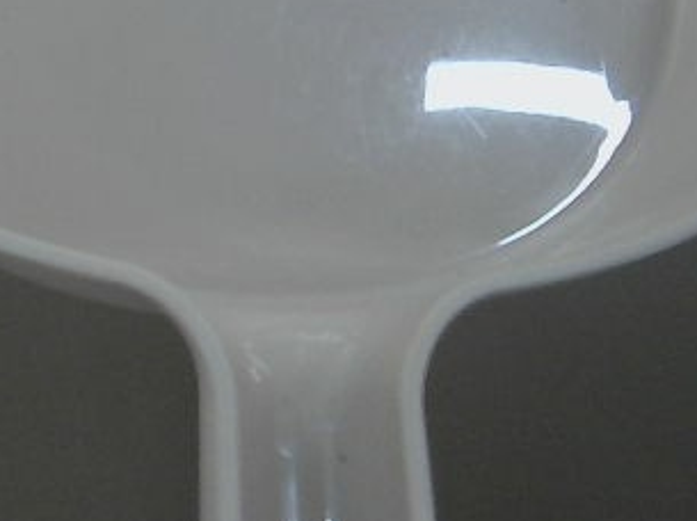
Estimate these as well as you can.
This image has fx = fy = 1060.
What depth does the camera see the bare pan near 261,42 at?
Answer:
0.218 m
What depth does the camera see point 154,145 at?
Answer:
0.207 m
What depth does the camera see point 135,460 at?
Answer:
0.353 m
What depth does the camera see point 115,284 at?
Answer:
0.138 m
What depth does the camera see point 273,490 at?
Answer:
0.140 m
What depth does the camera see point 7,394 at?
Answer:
0.348 m
